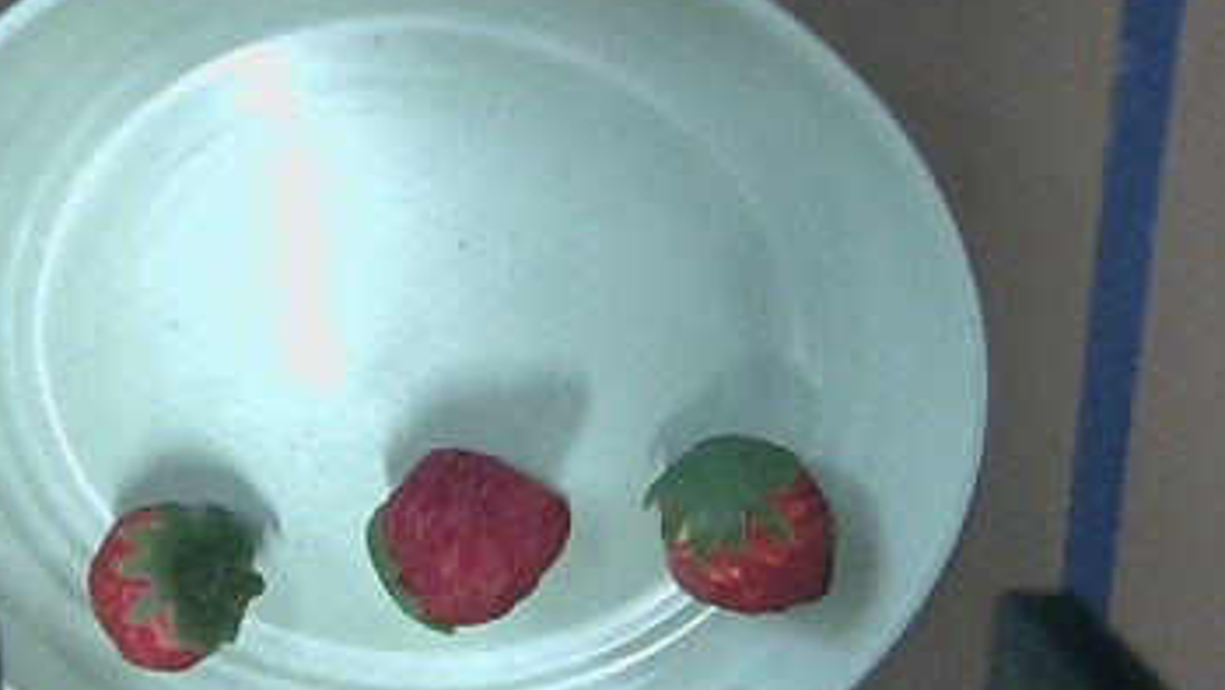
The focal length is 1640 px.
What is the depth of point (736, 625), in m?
0.315
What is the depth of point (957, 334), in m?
0.275
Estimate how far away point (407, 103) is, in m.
0.272
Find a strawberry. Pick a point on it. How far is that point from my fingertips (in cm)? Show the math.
Where the fingertips would meet: pixel (492, 624), depth ≈ 15.9 cm
Strawberry: pixel (173, 572), depth ≈ 29.6 cm
Ahead = object depth − fingertip depth = 29.6 − 15.9 = 13.7 cm
Right of the fingertips ≈ -4.8 cm
Down from the fingertips ≈ 2.4 cm
Distance = √(ahead² + right² + down²) = √(13.7² + (-4.8)² + 2.4²) = 14.7 cm
